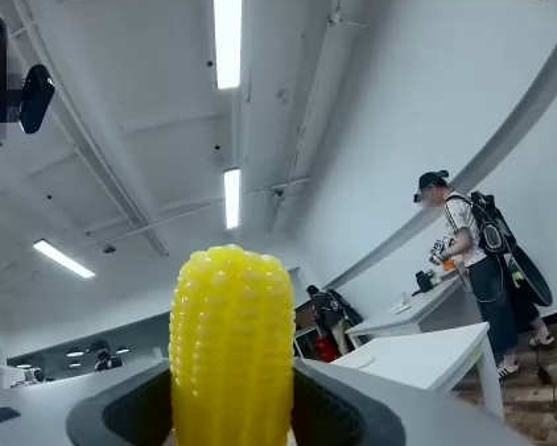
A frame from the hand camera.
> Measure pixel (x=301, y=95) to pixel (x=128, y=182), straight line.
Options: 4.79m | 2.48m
2.48m
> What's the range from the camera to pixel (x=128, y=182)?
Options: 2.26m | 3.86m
2.26m
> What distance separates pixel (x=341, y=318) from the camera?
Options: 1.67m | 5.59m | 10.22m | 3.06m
3.06m
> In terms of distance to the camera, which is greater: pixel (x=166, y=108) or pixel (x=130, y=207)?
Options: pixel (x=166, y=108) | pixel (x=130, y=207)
pixel (x=130, y=207)
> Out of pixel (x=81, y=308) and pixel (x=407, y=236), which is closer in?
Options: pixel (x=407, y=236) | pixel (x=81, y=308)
pixel (x=407, y=236)
